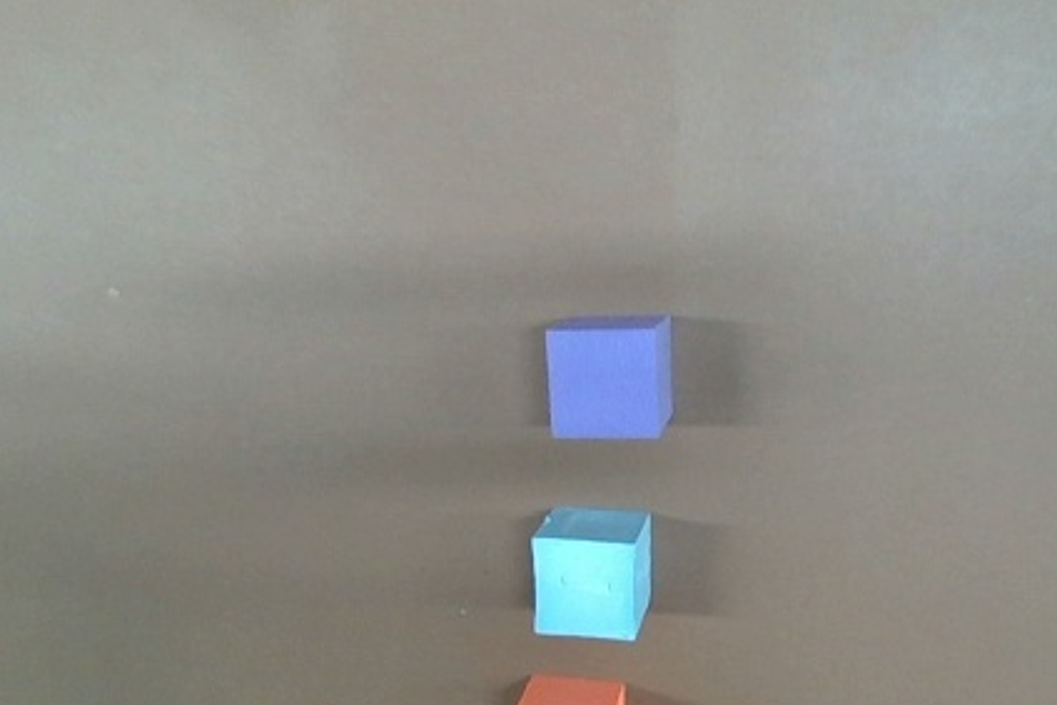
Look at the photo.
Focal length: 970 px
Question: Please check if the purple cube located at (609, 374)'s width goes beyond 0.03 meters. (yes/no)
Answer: yes

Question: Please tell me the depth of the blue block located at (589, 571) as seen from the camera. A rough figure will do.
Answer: That's 0.55 meters.

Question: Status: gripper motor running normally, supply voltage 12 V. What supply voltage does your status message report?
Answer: 12 V

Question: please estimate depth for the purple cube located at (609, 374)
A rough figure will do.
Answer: About 0.52 meters from the camera.

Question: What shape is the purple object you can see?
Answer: A cube

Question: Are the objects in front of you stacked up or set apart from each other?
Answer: They are set apart from each other.

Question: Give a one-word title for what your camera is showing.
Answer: Blocks

